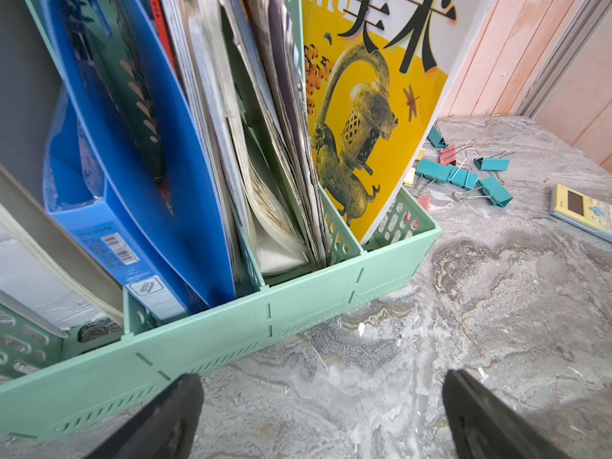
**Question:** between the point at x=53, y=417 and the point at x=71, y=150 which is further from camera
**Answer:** The point at x=53, y=417.

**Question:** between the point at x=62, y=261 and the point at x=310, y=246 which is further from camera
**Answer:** The point at x=310, y=246.

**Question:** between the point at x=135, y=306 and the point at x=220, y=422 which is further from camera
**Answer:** The point at x=220, y=422.

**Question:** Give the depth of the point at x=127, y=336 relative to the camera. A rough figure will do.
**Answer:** Around 150 mm.

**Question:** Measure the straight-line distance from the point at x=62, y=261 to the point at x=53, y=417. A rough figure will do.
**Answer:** Around 93 mm.

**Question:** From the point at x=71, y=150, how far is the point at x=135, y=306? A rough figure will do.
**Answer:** Around 88 mm.

